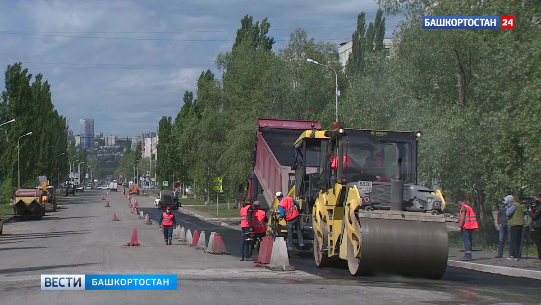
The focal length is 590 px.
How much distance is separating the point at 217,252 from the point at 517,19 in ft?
40.4

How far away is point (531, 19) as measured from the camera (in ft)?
61.5

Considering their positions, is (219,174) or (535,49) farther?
(219,174)

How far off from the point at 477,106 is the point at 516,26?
3.63 meters

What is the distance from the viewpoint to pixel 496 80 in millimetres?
20156

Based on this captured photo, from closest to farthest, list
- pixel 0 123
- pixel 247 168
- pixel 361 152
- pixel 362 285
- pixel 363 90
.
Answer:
pixel 362 285, pixel 361 152, pixel 363 90, pixel 247 168, pixel 0 123

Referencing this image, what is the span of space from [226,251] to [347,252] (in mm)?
7828

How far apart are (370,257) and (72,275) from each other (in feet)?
17.9

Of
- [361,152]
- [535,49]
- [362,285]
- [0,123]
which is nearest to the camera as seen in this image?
[362,285]

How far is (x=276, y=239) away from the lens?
1423 cm

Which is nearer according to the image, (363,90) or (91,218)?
(363,90)

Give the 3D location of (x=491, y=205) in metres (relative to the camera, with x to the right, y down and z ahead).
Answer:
(8.19, 1.95, 21.78)

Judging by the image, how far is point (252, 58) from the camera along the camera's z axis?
148 feet

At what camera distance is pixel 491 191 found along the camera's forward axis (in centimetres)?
2045

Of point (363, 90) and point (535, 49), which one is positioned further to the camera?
point (363, 90)

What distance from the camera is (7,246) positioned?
24016 mm

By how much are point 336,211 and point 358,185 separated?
130 centimetres

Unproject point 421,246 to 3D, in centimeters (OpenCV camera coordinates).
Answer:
(290, 180, 1127)

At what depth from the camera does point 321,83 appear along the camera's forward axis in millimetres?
39562

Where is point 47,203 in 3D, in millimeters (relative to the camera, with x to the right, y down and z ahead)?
(-20835, 4719, 54938)

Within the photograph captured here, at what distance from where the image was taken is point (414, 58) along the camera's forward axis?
22.6 meters

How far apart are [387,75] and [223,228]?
14324 mm

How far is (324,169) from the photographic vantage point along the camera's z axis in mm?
14398
